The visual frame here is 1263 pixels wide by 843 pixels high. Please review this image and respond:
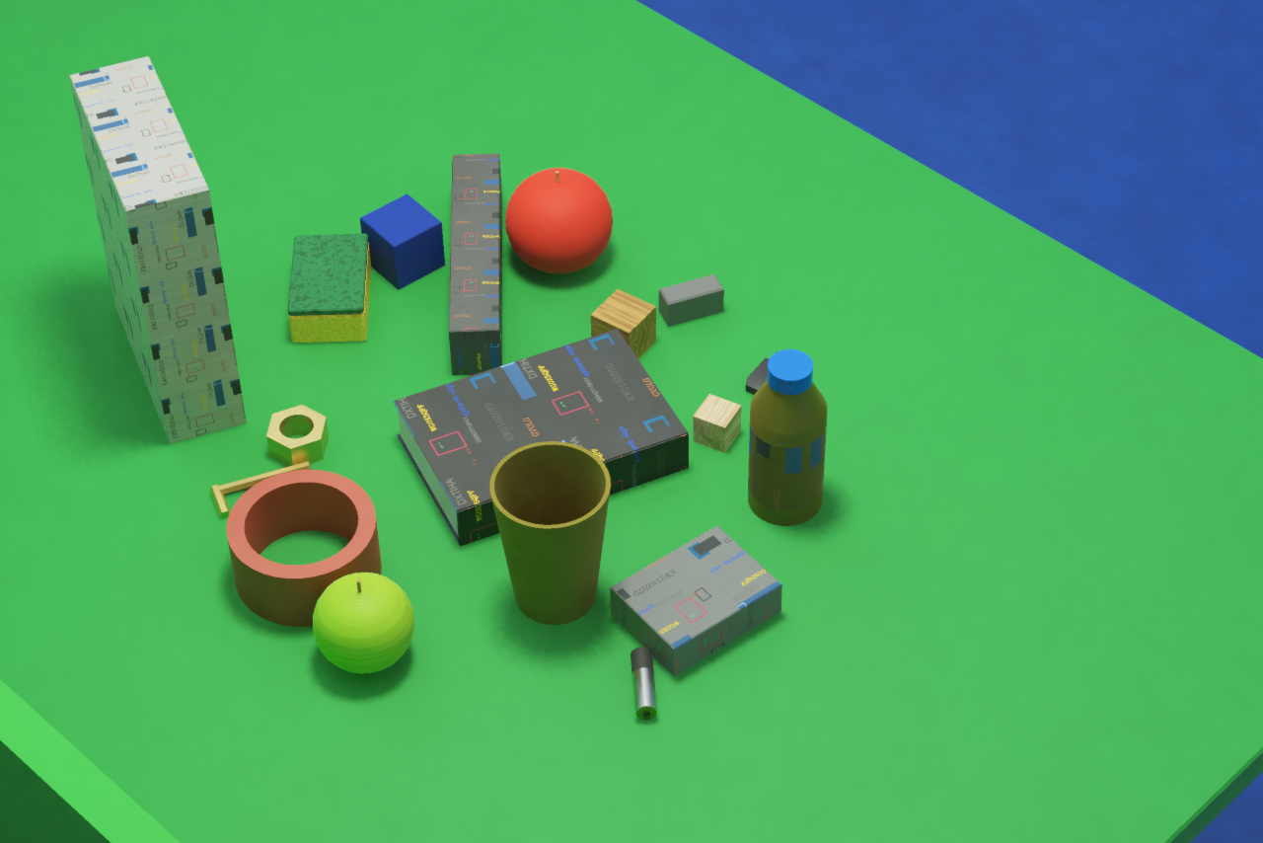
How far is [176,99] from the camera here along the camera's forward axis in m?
2.17

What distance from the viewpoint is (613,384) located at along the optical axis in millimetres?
1875

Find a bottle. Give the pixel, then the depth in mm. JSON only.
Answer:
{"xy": [786, 442], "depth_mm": 1766}

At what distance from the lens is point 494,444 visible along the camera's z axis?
1.83m

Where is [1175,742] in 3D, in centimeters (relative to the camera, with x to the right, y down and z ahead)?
(34.6, 20.4, 168.4)

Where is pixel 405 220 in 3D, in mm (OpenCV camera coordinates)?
(-170, -151, 1990)

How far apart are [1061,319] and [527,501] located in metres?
0.46

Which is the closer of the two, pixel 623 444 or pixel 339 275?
pixel 623 444

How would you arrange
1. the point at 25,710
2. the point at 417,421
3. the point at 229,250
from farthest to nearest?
the point at 229,250 → the point at 417,421 → the point at 25,710

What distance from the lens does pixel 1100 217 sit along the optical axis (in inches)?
124.39

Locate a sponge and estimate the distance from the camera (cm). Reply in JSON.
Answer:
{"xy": [330, 288], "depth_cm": 195.2}

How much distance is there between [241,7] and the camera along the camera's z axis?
2.26m

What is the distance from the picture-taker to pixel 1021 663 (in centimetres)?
173.2

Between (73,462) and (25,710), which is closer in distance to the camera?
(25,710)

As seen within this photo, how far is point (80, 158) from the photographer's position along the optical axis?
211.8 cm

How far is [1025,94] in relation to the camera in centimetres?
333.1

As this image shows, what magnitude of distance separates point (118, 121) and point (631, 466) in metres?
0.42

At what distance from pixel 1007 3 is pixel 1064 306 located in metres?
1.57

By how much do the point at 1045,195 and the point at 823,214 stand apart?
119.0cm
